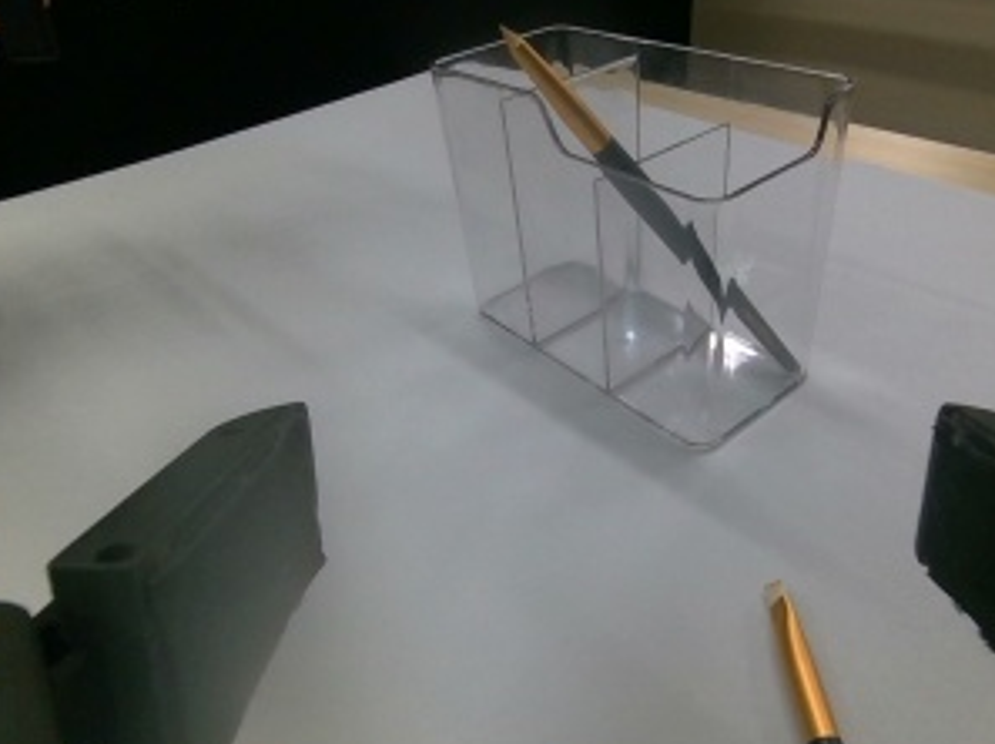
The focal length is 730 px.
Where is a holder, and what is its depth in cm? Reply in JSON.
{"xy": [688, 333], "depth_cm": 20.6}
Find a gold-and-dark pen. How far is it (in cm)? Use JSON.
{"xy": [799, 661], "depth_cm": 16.6}
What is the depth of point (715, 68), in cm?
22.9
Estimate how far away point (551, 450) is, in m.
0.238
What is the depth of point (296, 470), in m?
0.075
